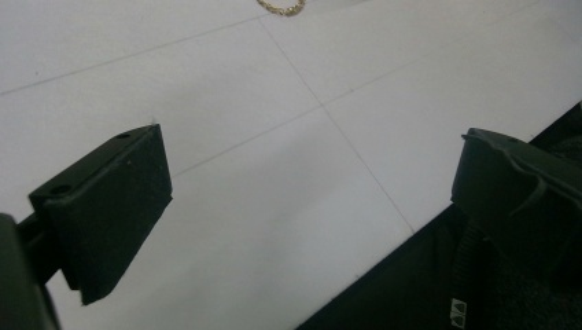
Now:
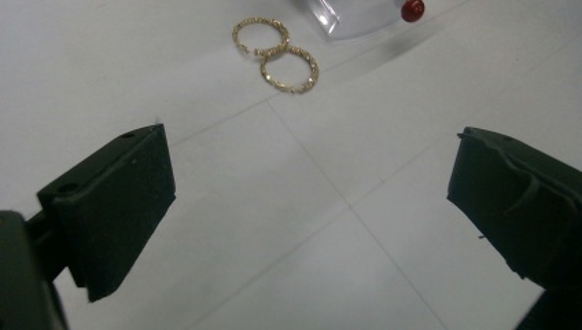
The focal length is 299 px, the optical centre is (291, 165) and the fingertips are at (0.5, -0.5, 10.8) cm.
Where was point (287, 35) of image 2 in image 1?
out of view
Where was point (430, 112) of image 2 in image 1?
[401, 43]
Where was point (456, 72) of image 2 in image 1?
[428, 15]
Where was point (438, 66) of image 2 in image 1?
[413, 8]
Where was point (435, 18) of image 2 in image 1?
out of view
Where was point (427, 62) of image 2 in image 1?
[403, 4]
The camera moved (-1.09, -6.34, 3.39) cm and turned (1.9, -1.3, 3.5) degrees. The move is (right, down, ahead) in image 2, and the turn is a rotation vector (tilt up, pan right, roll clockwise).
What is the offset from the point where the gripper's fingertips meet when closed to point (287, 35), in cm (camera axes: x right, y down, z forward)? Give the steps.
In image 1: out of view, so can't triangulate
Depth by eye ≈ 23.8 cm
Right of the camera = (x - centre x) * depth / focal length = (287 - 291) * 23.8 / 299 = -0.3 cm
Down from the camera = (y - centre y) * depth / focal length = (35 - 165) * 23.8 / 299 = -10.3 cm
From the fingertips = (right, down, depth) - fingertips = (-0.3, -10.3, 23.8) - (0.5, -0.5, 10.8) = (-0.8, -9.8, 13.0) cm
Would the fingertips close on that exact spot? no
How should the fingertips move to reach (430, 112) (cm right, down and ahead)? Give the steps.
In image 1: (401, 43)
Lens distortion: small
Without the rotation = (401, 43) rotated by (-1.9, 1.3, -3.5) degrees = (400, 47)
Parallax in y = 47 - 112 = -65 px
Pixels from centre = 47 - 165 = -118 px
Depth = (focal length * move down - pixels from centre * move ahead) / parallax = (299 * (-6.34) - (-118) * 3.39) / (-65) = (-1895.66 - (-400.02)) / (-65) = -1495.64 / (-65) = 23.0 cm
Right of the camera = (x - centre x) * depth / focal length = (430 - 291) * 23.0 / 299 = 10.7 cm
Down from the camera = (y - centre y) * depth / focal length = (112 - 165) * 23.0 / 299 = -4.1 cm
From the fingertips = (right, down, depth) - fingertips = (10.7, -4.1, 23.0) - (0.5, -0.5, 10.8) = (10.2, -3.6, 12.2) cm
Would the fingertips close on that exact spot? no
